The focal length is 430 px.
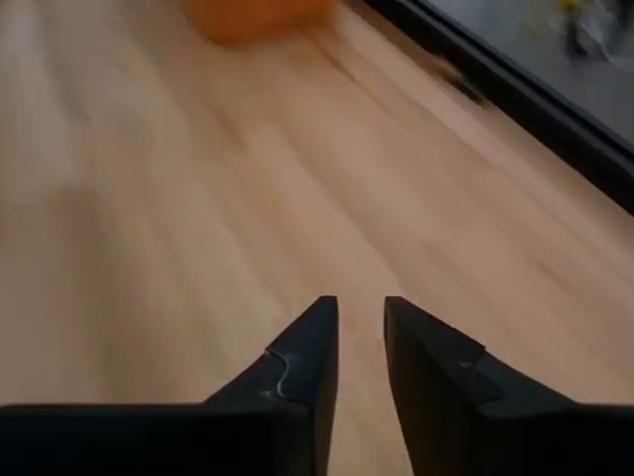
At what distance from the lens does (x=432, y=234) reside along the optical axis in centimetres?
22.8

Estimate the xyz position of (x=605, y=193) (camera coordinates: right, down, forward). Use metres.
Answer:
(0.162, -0.025, 0.239)

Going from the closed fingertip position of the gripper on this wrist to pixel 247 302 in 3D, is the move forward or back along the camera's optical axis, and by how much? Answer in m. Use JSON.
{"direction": "forward", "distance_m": 0.101}

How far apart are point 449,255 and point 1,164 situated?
0.907 feet

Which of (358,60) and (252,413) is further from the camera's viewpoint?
(358,60)

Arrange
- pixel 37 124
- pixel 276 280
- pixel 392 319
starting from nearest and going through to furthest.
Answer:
1. pixel 392 319
2. pixel 276 280
3. pixel 37 124

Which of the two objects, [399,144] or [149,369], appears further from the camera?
[399,144]

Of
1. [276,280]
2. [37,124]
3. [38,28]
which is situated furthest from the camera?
[38,28]

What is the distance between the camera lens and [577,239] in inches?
8.80

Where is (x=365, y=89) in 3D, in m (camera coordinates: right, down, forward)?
(0.033, -0.102, 0.297)

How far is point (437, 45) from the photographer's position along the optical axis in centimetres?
30.9

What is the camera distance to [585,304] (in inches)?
8.01

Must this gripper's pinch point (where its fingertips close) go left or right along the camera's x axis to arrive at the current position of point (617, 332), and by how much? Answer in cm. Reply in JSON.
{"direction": "right", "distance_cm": 12.7}

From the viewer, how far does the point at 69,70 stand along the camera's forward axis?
322 mm

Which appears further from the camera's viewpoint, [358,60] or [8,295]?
[358,60]

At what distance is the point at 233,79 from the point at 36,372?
21.9 centimetres

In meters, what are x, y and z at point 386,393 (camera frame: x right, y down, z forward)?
(0.030, 0.067, 0.184)

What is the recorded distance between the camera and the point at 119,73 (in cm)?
31.7

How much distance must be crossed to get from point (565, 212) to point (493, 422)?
217mm

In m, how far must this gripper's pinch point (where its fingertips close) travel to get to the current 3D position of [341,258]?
0.113

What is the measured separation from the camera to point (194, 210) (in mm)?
242

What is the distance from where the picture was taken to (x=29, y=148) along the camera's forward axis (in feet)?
0.903

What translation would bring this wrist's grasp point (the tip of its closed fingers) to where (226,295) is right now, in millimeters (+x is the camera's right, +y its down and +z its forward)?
(-55, 9, 103)

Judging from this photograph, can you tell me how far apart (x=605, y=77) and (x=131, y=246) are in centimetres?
188.5

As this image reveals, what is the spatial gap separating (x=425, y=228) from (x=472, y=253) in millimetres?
27

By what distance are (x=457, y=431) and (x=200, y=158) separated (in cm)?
23.6

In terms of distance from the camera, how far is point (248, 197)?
247mm
